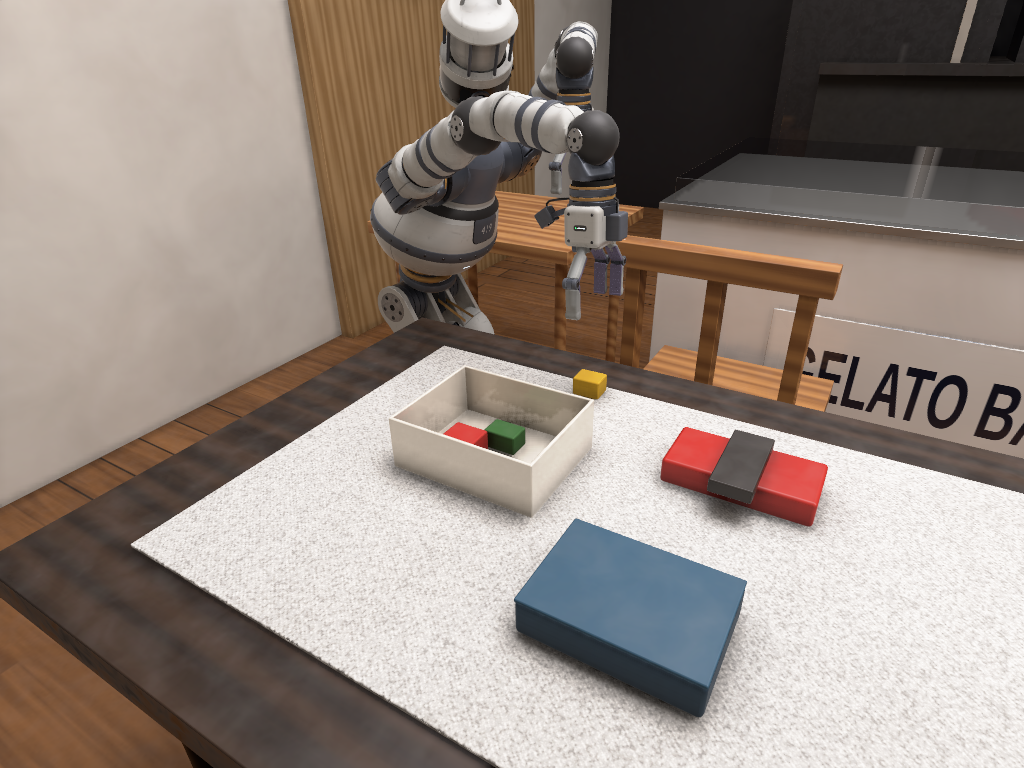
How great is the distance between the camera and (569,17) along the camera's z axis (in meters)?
4.201

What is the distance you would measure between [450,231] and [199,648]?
1026 mm

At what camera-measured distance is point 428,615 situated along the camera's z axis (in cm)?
62.4

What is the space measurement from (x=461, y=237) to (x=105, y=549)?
95.7 centimetres

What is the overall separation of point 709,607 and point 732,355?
1.304 m

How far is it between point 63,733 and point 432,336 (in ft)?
3.724

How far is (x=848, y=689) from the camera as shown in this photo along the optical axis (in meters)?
0.546

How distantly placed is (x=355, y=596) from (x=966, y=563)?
25.22 inches

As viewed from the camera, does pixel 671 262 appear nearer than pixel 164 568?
No

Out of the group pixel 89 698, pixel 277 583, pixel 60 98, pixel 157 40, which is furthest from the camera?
pixel 157 40

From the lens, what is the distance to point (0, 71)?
1.717m

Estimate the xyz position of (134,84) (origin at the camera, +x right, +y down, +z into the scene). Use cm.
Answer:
(-119.6, -94.9, 201.2)

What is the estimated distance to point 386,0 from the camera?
271.6 cm

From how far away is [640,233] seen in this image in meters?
4.510

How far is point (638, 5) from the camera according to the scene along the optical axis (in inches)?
180.29

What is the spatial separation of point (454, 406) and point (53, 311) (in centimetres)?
170.9

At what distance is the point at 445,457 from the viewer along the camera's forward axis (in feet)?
2.564

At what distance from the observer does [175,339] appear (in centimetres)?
233.5

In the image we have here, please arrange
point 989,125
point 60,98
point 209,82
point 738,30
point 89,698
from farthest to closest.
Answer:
point 738,30
point 989,125
point 209,82
point 60,98
point 89,698

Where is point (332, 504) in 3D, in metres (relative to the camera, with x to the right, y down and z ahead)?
(-0.219, 0.147, 0.776)

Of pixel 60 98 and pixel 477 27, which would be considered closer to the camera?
pixel 477 27

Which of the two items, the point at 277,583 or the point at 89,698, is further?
the point at 89,698

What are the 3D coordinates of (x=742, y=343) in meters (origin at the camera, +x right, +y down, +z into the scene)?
(0.630, -0.111, 1.737)
